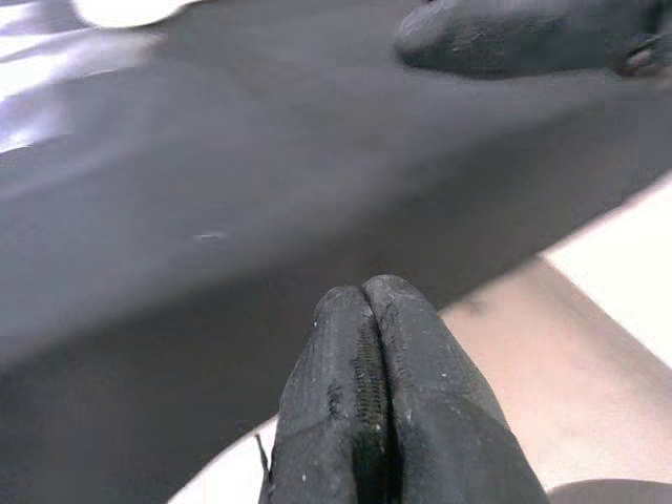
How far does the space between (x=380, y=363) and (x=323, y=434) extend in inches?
0.60

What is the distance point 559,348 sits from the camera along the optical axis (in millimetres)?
862

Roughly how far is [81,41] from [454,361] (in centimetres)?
32.5

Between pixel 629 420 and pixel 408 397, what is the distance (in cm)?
96.0

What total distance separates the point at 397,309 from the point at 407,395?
19mm

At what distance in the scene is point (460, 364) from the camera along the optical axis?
2.57 inches

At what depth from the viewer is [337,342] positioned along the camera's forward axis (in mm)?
70

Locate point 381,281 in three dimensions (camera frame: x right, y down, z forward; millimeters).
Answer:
(8, 6, 87)

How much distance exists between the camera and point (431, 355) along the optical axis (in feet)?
0.214

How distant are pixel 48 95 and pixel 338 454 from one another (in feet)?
0.939

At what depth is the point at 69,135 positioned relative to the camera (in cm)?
22.1

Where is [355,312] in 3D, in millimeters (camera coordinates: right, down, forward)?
(2, 11, 78)

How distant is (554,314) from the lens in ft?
2.939

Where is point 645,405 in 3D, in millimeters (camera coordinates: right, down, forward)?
(578, 294, 816)

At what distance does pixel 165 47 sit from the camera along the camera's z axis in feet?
0.921

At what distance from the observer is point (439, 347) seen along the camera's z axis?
0.221ft

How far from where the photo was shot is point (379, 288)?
0.084m
